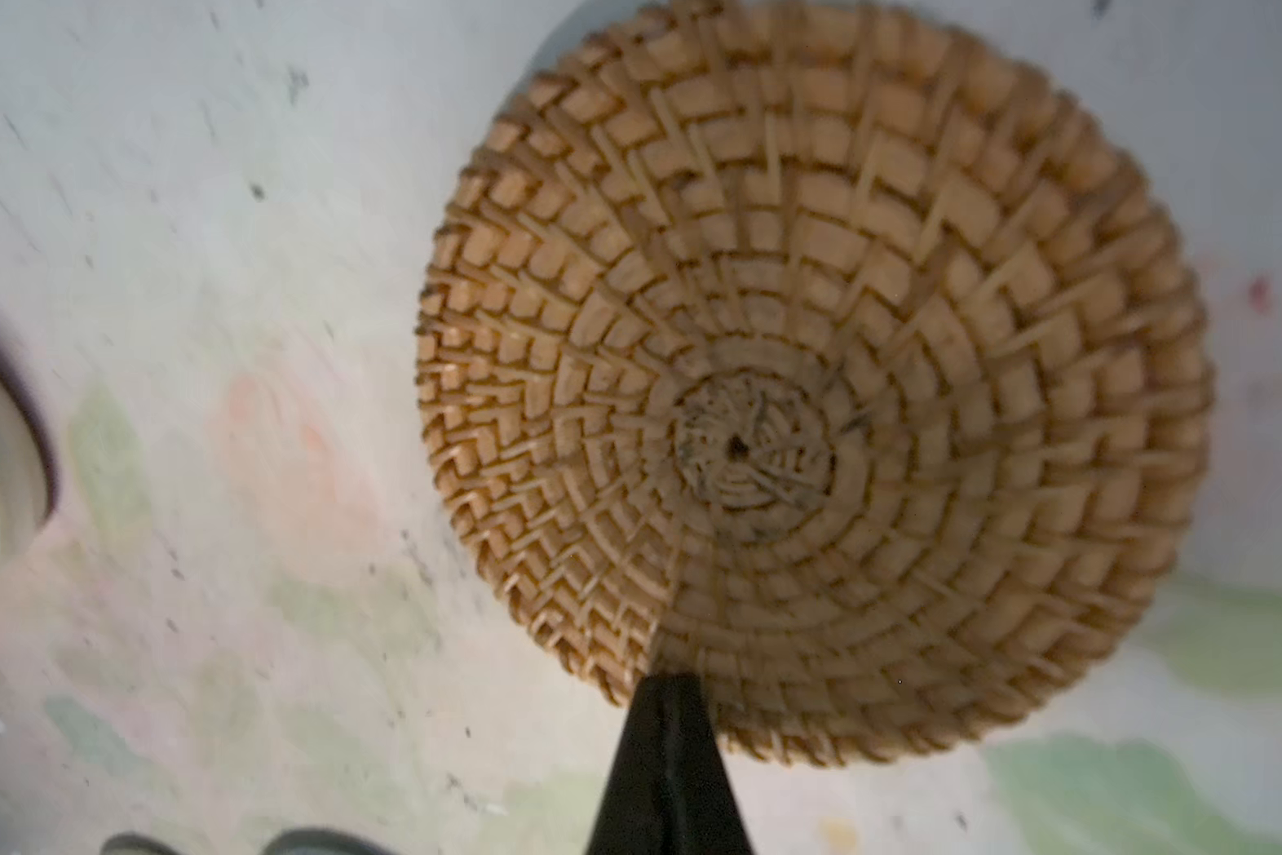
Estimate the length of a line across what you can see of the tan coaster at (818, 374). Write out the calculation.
True size ≈ 9.8 cm
Edges: (436, 239), (1189, 514)
Size in pixels = sqrt((1189 - 436)^2 + (514 - 239)^2) = 802 px
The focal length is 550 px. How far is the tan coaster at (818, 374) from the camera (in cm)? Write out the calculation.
Depth = focal length * true size / size in pixels = 550 * 9.8 / 802 = 6.7 cm
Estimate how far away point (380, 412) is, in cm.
10.6
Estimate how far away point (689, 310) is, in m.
0.072
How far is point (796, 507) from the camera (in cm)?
7.6
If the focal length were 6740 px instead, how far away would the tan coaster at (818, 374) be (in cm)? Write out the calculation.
Depth = focal length * true size / size in pixels = 6740 * 9.8 / 802 = 82.4 cm
